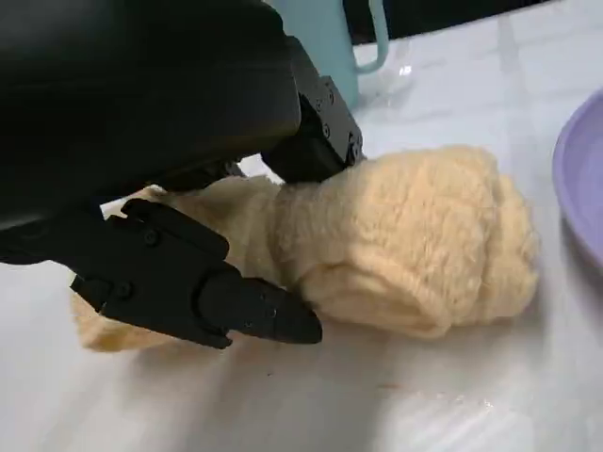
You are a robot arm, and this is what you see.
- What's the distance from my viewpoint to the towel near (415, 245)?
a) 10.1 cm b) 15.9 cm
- a
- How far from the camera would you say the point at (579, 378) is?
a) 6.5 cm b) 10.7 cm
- b
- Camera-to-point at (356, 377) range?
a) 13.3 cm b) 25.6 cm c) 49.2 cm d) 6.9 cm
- a
